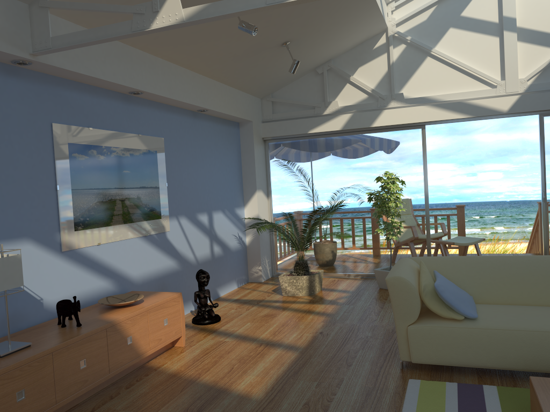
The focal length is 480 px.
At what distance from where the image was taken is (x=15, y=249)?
269cm

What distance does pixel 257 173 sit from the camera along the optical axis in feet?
21.4

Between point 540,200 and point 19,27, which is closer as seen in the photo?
point 19,27

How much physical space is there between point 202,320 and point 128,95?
222 centimetres

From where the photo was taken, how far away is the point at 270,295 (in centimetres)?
568

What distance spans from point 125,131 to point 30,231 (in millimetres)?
1340

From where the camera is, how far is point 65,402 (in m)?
2.78

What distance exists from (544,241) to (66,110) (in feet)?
17.3

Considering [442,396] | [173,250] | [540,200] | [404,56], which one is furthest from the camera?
[540,200]

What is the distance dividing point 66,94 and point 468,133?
1057cm

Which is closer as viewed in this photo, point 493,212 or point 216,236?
point 216,236

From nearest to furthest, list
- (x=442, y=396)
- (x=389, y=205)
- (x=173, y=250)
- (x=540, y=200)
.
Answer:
(x=442, y=396), (x=173, y=250), (x=389, y=205), (x=540, y=200)

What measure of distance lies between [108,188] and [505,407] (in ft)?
10.6

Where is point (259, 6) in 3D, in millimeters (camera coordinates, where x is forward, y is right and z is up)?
(2511, -84, 1055)

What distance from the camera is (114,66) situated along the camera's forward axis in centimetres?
381

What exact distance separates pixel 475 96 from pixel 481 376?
3803 mm

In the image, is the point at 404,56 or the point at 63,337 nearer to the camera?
the point at 63,337

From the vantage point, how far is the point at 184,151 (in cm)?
514

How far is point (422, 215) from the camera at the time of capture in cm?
614

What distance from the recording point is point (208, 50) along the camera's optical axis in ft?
15.3

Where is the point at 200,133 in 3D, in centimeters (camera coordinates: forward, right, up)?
(549, -86, 83)

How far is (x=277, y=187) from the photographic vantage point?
682 centimetres

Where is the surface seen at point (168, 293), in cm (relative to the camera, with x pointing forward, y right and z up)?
(396, -88, -73)
